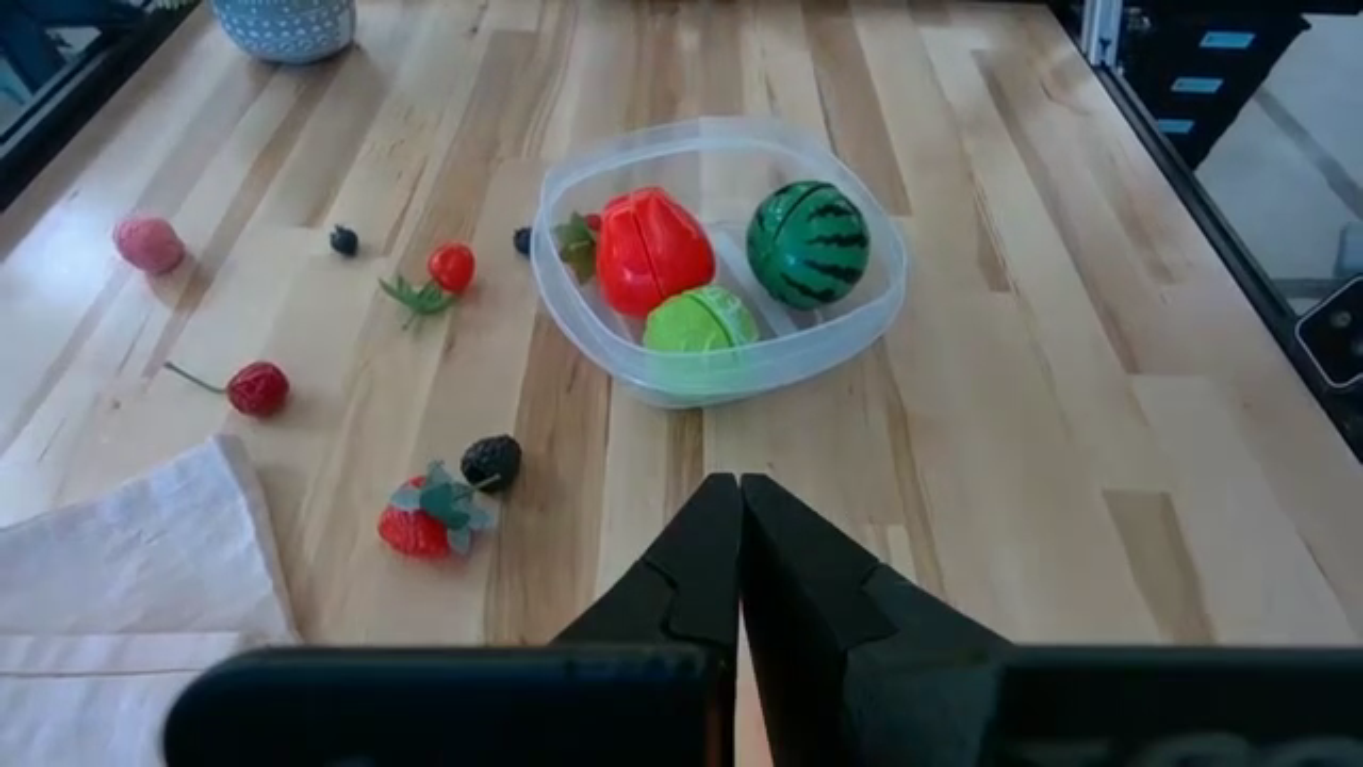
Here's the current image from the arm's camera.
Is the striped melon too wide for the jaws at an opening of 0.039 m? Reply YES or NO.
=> YES.
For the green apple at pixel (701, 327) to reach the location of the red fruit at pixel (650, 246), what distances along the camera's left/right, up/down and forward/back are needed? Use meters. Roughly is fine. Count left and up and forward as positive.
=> [+0.02, +0.04, +0.02]
